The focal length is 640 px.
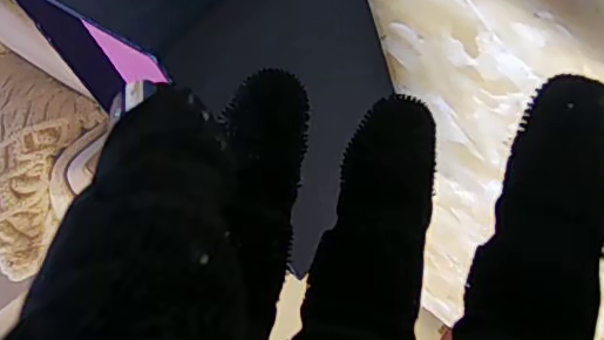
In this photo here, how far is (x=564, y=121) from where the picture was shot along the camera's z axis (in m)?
0.125

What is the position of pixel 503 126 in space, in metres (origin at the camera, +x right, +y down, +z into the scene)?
(0.069, -0.015, 0.220)

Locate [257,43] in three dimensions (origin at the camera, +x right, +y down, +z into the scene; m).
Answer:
(-0.013, -0.038, 0.190)

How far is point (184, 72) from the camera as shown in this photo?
0.175 meters

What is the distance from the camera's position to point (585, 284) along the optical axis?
0.380 feet

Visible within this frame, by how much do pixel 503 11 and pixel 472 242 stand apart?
0.162 metres

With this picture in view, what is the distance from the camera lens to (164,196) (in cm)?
7.9

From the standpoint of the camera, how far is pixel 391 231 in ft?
0.406

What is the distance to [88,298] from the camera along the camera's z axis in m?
0.070

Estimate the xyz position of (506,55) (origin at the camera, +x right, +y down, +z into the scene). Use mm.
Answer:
(61, -35, 192)

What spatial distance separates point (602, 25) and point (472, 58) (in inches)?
2.04

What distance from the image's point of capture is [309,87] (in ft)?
0.701

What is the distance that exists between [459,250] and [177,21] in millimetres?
215

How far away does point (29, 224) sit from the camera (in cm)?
58.2

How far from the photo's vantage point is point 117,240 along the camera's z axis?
7.4 cm

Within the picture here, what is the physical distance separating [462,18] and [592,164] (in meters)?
0.084
